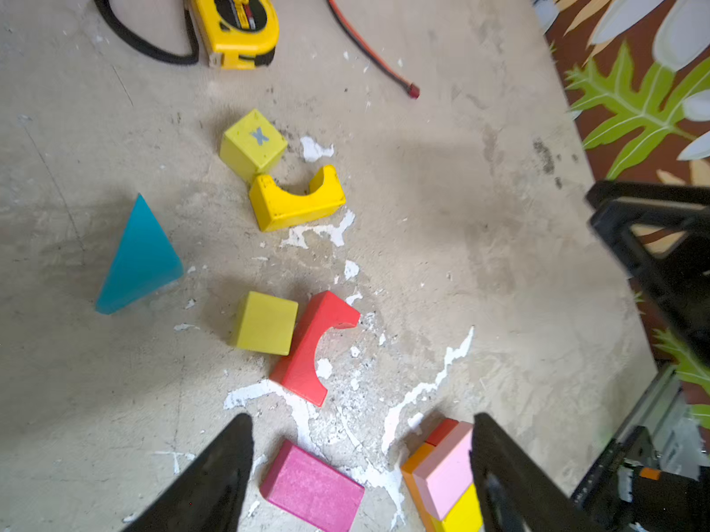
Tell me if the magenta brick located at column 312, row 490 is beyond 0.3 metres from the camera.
No

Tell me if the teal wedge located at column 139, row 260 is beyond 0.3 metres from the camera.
No

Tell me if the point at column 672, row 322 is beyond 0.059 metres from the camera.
Yes

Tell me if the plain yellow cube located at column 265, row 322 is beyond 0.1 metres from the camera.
Yes

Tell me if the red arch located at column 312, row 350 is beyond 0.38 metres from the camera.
No

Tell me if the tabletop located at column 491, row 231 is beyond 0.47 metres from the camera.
No

